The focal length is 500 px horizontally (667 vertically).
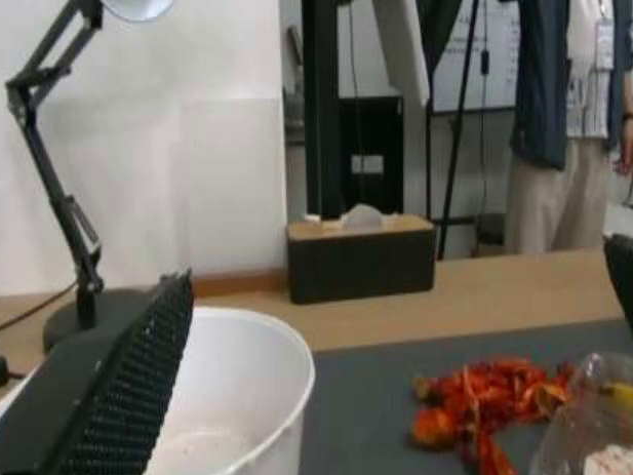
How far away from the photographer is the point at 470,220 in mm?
3035

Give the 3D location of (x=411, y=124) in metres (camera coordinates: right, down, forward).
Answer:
(0.587, -0.517, 3.016)

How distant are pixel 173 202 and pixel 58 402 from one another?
776 millimetres

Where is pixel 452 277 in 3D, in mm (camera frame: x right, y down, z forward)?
(234, 51, 839)

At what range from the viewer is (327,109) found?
3.111ft

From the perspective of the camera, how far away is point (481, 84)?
2.729 m

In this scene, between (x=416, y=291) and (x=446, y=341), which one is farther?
(x=416, y=291)

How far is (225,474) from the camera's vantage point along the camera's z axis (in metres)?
0.303

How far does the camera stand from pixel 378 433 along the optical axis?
1.618ft

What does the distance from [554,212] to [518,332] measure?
116.1 cm

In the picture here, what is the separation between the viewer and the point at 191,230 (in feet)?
2.665

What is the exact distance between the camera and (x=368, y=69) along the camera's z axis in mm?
2906

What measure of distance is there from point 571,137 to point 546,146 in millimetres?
107

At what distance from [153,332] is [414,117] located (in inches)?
118.16

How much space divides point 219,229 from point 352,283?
8.85 inches

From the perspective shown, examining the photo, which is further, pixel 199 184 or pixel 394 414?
pixel 199 184

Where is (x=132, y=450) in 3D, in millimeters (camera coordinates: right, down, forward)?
(-34, 30, 96)

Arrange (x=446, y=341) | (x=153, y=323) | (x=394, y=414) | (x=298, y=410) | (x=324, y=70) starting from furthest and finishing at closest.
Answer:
(x=324, y=70) → (x=446, y=341) → (x=394, y=414) → (x=298, y=410) → (x=153, y=323)

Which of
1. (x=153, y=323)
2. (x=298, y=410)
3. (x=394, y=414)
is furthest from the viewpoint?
(x=394, y=414)

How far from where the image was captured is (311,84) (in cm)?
100.5

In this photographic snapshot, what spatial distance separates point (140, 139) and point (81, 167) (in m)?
0.097

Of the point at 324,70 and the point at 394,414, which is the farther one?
the point at 324,70

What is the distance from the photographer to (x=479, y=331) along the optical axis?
26.09 inches
